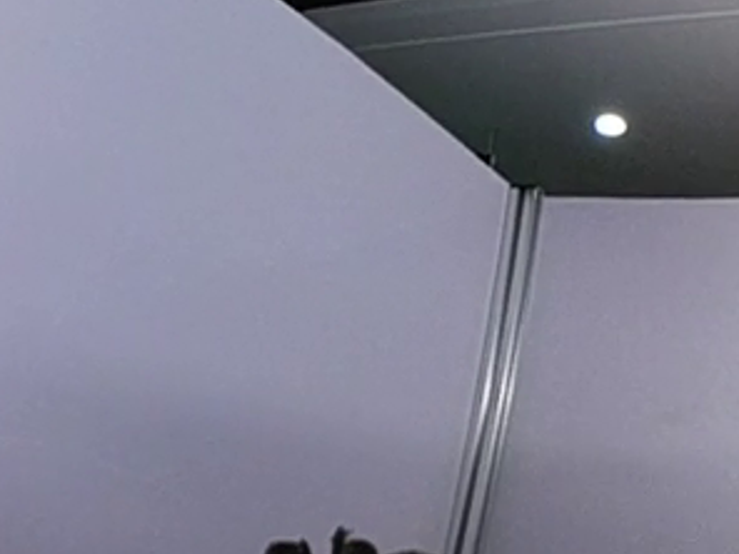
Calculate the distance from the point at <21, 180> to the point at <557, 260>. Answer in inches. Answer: Straight line: 24.1 inches.
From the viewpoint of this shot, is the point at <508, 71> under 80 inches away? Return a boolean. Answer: false
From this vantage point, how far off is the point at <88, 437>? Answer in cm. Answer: Depth: 48.7 centimetres.
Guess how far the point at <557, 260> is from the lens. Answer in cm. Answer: About 90.1 centimetres.
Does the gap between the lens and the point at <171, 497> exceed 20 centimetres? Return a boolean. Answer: true
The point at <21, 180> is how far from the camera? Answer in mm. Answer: Approximately 429 millimetres.
